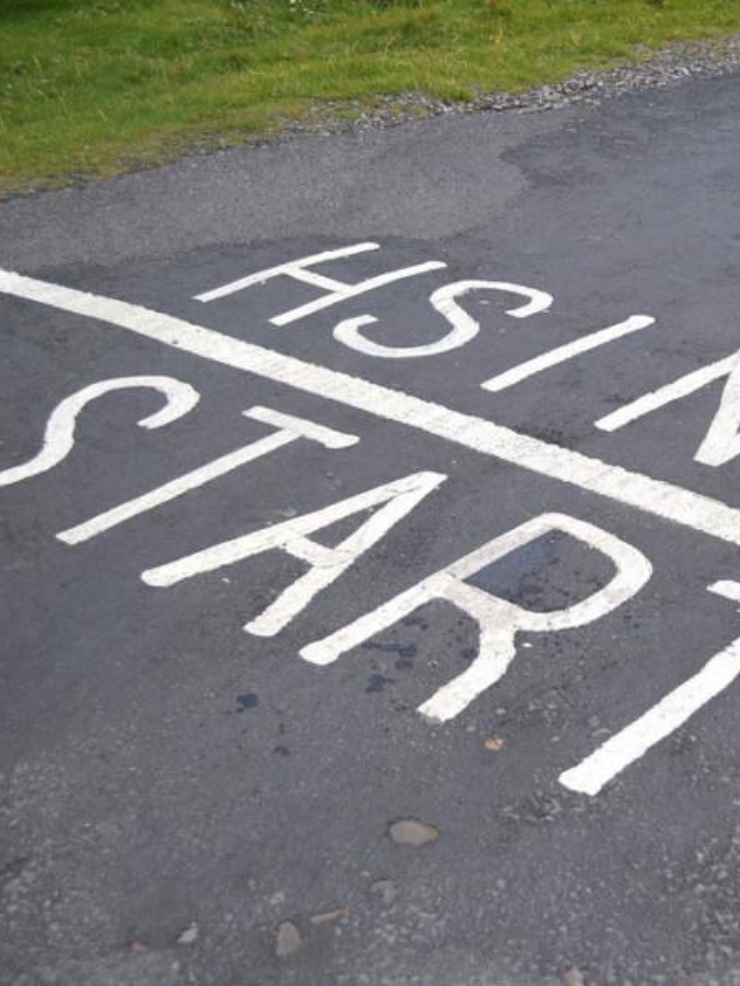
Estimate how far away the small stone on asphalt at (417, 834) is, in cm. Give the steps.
Endpoints: (388, 829), (439, 836)
Physical size: about 15.3 cm
Size in the image = sqrt((439 - 388)^2 + (836 - 829)^2) = 51 px
Focal length: about 1480 px
Distance from the camera = focal length * physical size / size in the image = 1480 * 15.3 / 51 = 444.0 cm
